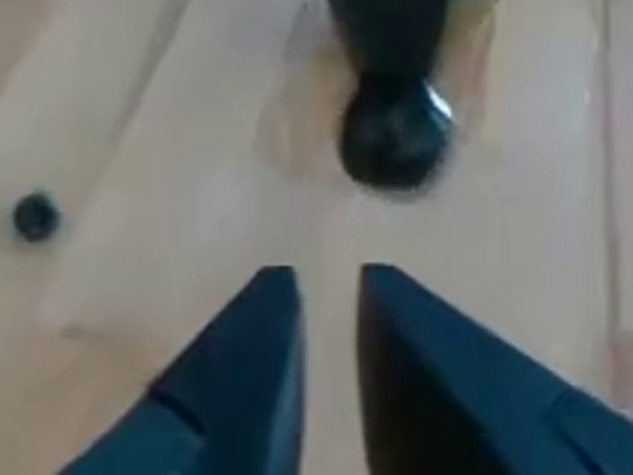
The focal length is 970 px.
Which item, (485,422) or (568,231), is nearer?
(485,422)

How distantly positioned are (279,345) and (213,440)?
1.8 centimetres

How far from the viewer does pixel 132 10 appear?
0.39 metres

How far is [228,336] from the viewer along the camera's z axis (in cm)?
8.7

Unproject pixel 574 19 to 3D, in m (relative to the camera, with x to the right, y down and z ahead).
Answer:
(0.123, -0.105, 0.469)

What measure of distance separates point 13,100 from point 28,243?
0.207 ft

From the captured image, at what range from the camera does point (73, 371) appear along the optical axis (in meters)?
0.29

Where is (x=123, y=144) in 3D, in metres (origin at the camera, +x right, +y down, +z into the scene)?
(-0.069, -0.033, 0.343)

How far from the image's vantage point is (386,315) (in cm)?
9.2

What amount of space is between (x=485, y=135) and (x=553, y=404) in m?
0.33

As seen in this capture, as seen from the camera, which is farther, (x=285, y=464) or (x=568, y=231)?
(x=568, y=231)

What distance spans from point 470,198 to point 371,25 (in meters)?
0.18

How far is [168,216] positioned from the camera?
0.33 metres

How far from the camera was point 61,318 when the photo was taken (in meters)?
0.30

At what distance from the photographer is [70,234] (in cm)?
31.5

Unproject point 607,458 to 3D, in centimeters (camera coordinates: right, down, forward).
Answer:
(1.9, 1.4, 6.6)

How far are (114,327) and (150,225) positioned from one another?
42 mm

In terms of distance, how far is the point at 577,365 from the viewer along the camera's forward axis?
342 millimetres

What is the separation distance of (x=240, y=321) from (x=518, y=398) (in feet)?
0.09

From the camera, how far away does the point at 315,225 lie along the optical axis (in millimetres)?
346
